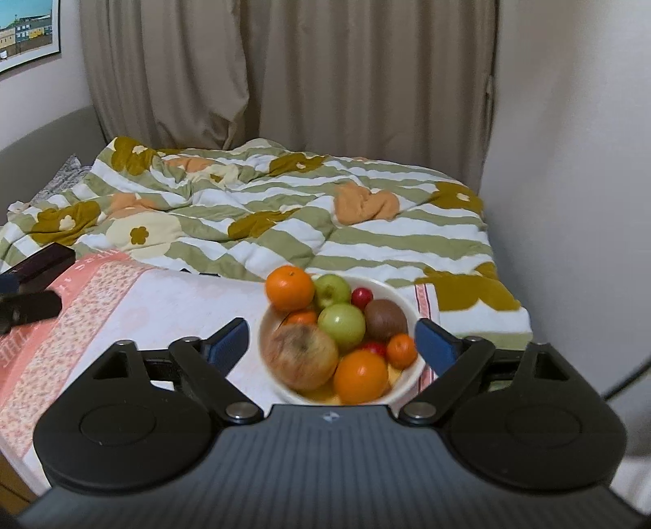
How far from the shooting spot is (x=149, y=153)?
1066mm

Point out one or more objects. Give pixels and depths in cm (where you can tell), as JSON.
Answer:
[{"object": "bowl", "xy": [407, 299]}, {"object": "pink-edged cloth", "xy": [163, 301], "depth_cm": 40.6}]

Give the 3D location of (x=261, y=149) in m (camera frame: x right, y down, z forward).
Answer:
(-0.309, -0.457, 1.305)

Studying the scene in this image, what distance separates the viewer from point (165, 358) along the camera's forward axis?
81mm

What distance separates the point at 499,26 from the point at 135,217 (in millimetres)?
1569

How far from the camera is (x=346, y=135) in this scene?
140.2cm

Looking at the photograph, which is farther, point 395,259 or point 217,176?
point 217,176

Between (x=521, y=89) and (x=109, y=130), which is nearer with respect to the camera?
(x=521, y=89)

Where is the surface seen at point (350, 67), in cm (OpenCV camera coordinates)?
(9.6, -80.9, 117.4)

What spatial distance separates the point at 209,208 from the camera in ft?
3.077

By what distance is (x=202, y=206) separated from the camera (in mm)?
957

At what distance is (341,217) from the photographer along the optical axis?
0.901 meters

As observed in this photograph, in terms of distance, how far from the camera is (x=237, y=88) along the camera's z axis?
117.7 centimetres

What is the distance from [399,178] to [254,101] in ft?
2.549

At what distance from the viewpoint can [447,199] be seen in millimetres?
1014

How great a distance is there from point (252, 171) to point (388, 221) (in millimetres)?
582

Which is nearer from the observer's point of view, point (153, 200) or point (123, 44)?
point (153, 200)

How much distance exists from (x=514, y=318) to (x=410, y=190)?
25.29 inches
